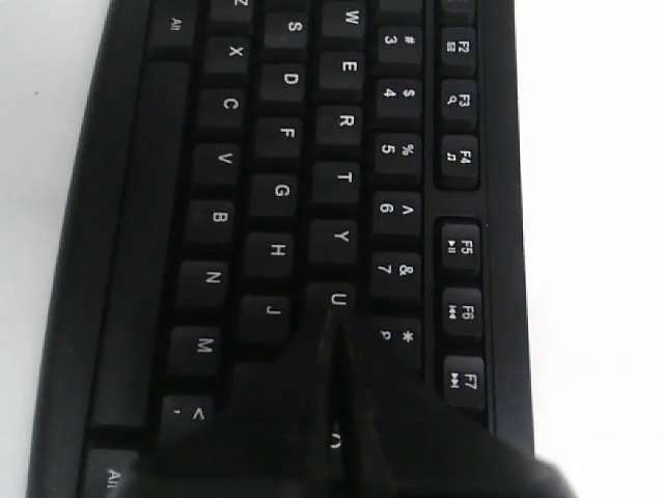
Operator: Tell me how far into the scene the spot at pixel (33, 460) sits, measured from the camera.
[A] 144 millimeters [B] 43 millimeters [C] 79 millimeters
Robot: [A]
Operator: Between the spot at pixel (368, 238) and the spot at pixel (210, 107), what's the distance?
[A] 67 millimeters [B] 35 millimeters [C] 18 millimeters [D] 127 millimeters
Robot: [A]
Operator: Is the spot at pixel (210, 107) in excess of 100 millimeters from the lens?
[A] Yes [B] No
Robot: [A]
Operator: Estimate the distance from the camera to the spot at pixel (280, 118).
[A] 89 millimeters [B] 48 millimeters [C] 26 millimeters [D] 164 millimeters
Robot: [D]
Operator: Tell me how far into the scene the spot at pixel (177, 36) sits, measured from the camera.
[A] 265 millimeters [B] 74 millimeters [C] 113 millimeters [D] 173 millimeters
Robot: [D]
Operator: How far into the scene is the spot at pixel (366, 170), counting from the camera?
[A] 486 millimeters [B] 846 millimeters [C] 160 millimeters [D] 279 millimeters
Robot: [C]
